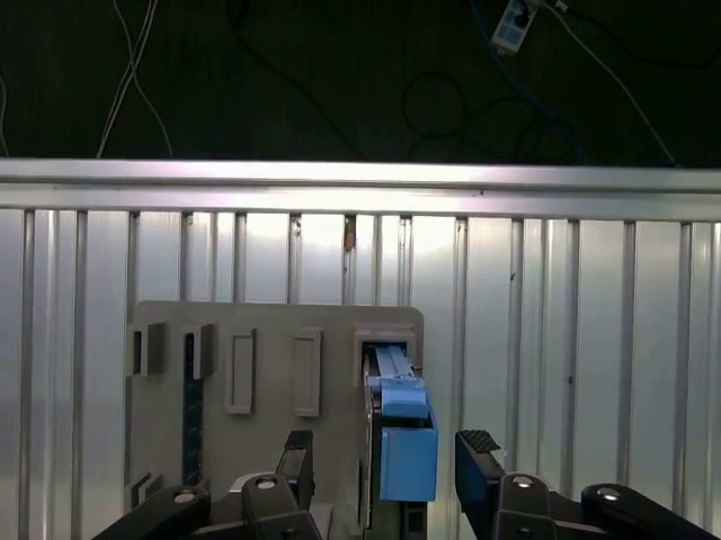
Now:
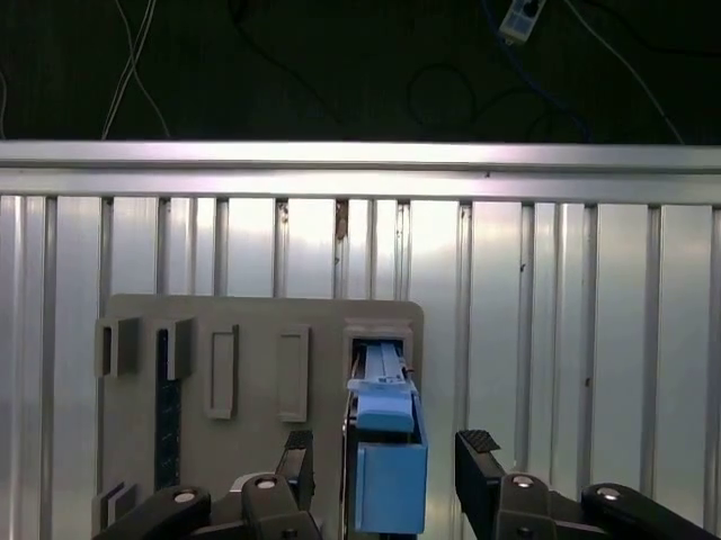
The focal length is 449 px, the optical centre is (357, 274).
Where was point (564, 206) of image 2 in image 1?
[550, 221]
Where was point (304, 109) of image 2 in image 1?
[302, 115]
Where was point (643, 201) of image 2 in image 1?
[620, 218]
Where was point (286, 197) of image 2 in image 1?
[299, 212]
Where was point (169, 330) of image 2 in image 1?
[195, 334]
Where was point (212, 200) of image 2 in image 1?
[231, 215]
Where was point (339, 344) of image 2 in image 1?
[349, 347]
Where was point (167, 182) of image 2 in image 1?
[189, 198]
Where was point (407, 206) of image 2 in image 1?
[409, 221]
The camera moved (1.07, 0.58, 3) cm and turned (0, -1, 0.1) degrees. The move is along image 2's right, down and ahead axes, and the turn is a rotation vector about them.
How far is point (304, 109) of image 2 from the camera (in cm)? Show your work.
Match in image 1: (302, 115)
Lens distortion: small
With the camera's turn undone = (302, 115) rotated by (0, 1, -0.1) degrees = (310, 115)
Disparity in x = 310 - 304 = 6 px, too small to triangulate
Estimated depth ≈ 113.9 cm
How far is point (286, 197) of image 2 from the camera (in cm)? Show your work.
Match in image 1: (299, 212)
Lens distortion: small
With the camera's turn undone = (299, 212) rotated by (0, 1, -0.1) degrees = (307, 212)
Disparity in x = 307 - 286 = 21 px
Pixels from centre = 307 - 357 = -50 px
Depth = (focal length * move right - pixels from centre * move ahead) / disparity = (449 * 1.07 - (-50) * 3) / 21 = (480.43 - (-150)) / 21 = 630.43 / 21 = 30.0 cm
